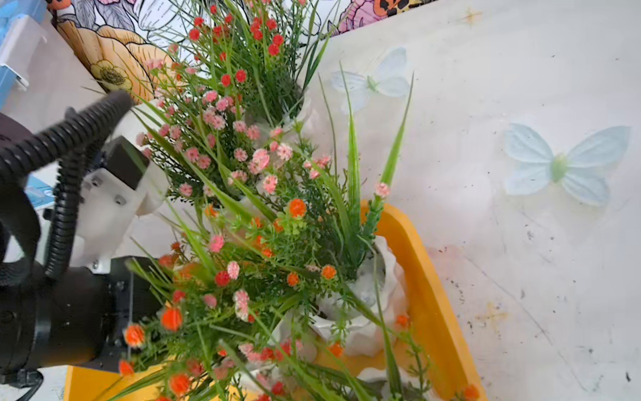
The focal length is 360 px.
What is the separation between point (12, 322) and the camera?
16.9cm

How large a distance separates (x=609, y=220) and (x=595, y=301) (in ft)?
0.234

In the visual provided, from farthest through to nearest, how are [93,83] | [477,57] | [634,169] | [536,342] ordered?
[93,83] → [477,57] → [634,169] → [536,342]

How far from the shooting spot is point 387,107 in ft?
1.513

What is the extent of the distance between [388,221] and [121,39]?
537 millimetres

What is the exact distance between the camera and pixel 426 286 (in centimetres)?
26.1

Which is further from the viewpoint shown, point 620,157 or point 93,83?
point 93,83

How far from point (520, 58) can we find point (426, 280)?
304 millimetres

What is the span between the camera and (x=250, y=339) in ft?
0.603

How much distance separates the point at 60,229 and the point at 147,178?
0.326 ft

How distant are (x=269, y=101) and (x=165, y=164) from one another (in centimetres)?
12.1

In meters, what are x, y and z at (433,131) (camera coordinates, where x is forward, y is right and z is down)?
(0.420, 0.127, -0.068)

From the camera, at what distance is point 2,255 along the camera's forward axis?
15.8 centimetres

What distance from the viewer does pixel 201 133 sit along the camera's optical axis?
297mm

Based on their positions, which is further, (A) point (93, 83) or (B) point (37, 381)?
(A) point (93, 83)

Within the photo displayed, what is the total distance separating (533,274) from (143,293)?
309 millimetres

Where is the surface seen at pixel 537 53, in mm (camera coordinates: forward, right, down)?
(431, 241, -148)

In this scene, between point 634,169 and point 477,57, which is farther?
point 477,57

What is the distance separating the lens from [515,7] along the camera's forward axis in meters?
0.479

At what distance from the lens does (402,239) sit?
0.288 metres

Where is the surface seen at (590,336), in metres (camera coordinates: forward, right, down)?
(0.271, 0.210, 0.100)

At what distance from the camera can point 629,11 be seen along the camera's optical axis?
1.383 ft

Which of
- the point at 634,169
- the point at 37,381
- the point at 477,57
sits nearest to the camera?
the point at 37,381
